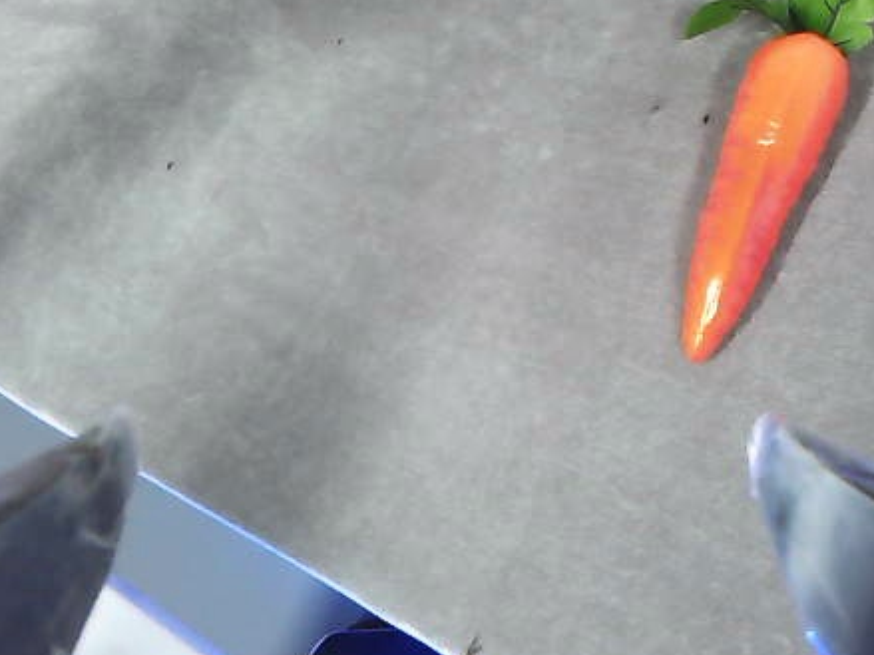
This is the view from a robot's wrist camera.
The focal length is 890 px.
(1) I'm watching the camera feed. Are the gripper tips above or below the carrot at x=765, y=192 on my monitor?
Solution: below
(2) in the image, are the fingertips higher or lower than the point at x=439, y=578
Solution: higher
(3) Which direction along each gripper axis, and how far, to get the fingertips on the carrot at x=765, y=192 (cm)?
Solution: right 13, then down 3, then forward 23
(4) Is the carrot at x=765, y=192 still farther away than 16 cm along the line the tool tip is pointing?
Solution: yes
